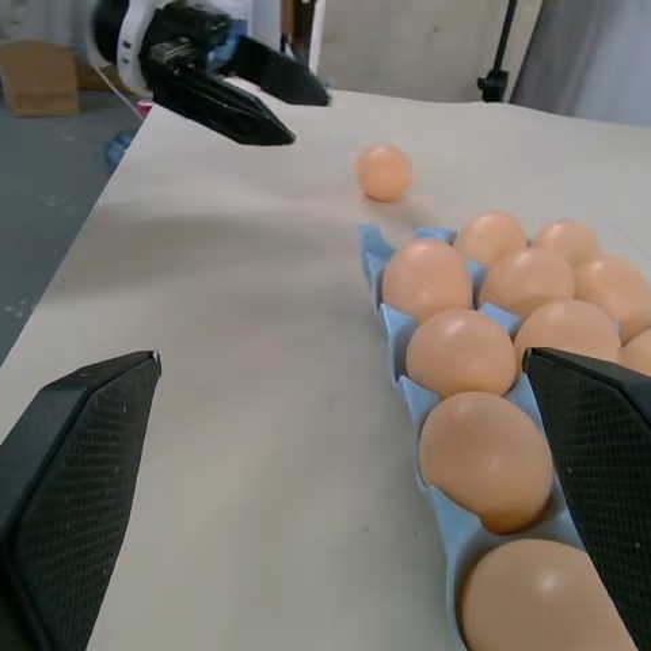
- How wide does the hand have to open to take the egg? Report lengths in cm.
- The egg has a width of 4.3 centimeters.
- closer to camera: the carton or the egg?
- Out of the carton and the egg, closest to the camera is the carton.
